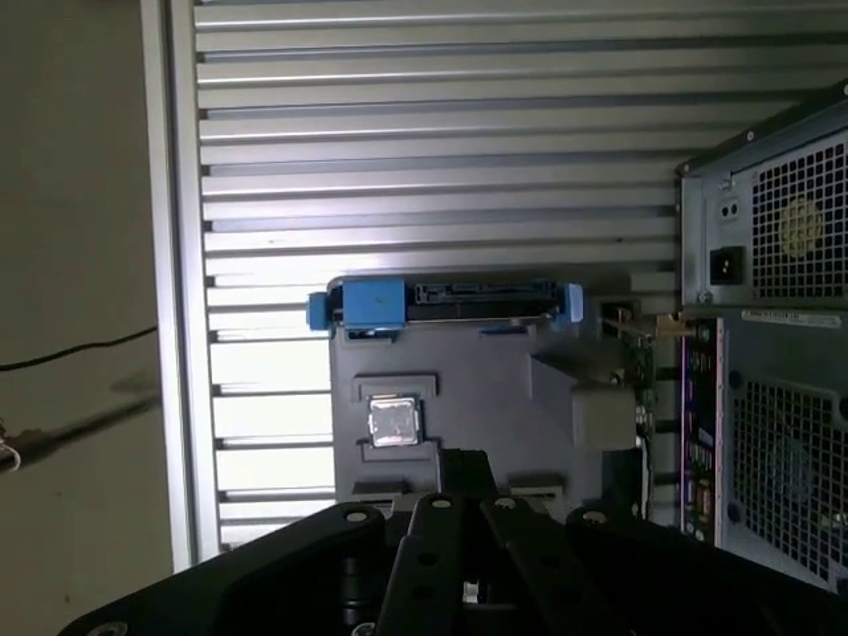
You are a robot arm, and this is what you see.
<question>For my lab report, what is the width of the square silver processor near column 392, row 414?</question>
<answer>around 3 centimetres</answer>
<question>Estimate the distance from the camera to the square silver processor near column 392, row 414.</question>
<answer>around 36 centimetres</answer>
